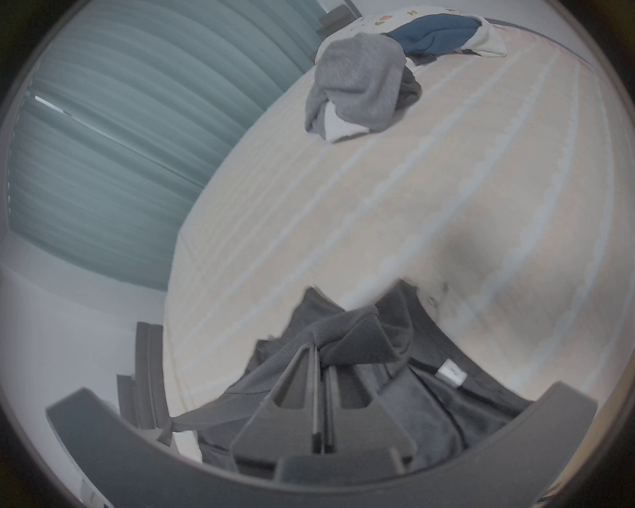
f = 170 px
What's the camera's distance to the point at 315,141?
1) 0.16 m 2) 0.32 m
2) 0.32 m
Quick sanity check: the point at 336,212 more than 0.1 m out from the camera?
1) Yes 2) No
1) Yes
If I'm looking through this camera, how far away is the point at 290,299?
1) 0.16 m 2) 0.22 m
2) 0.22 m
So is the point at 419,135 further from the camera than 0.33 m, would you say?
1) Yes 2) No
2) No
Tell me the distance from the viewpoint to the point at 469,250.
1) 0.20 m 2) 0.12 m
2) 0.12 m
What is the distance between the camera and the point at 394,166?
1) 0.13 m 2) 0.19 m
2) 0.19 m
